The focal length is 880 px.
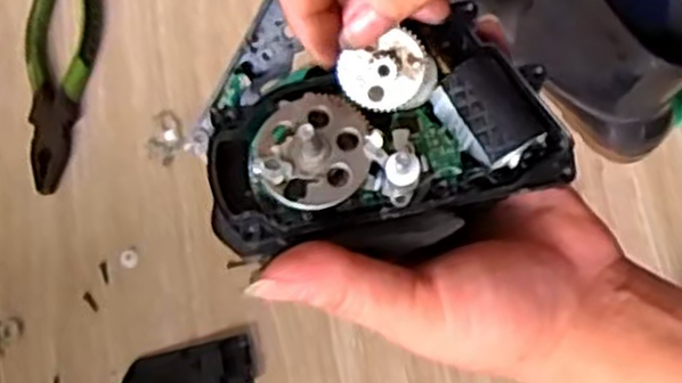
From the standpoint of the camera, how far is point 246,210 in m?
0.32

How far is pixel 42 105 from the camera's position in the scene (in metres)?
0.74

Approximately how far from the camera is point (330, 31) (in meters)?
0.30

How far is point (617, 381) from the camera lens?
288mm

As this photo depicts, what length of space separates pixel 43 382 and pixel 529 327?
0.50 m

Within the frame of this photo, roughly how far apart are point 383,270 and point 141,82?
1.636 feet

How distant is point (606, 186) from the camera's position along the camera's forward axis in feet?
2.21

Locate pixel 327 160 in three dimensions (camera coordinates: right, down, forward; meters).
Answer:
(-0.004, -0.011, 0.312)

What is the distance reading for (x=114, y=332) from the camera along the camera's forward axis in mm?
693

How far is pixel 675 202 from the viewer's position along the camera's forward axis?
667 mm

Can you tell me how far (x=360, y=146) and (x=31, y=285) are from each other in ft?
1.56

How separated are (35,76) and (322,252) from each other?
529 mm

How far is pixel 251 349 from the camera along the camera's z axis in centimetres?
67.0

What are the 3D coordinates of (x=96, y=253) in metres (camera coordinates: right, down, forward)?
(-0.187, 0.047, 0.710)

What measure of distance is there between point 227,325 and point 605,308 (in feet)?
1.39

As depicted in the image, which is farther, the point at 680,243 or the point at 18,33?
the point at 18,33

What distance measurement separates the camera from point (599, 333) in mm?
291

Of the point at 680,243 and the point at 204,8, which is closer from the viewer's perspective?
the point at 680,243

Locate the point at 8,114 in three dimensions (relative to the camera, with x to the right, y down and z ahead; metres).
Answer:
(-0.267, -0.064, 0.743)

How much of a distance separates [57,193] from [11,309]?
3.69 inches
